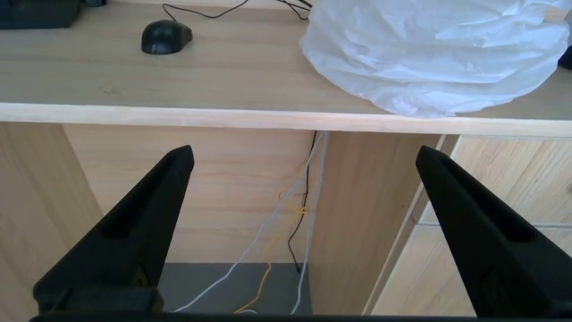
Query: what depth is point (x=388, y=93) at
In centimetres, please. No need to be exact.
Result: 25 centimetres, roughly.
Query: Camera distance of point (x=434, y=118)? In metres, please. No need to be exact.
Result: Estimated at 0.25 metres.
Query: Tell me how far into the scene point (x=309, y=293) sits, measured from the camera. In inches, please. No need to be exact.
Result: I'd say 40 inches.
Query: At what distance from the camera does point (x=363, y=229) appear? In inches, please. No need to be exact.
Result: Point (x=363, y=229) sits about 20 inches away.
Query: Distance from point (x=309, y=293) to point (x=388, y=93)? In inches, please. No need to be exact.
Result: Close to 36 inches.
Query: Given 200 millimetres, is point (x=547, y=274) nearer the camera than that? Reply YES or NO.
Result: YES.
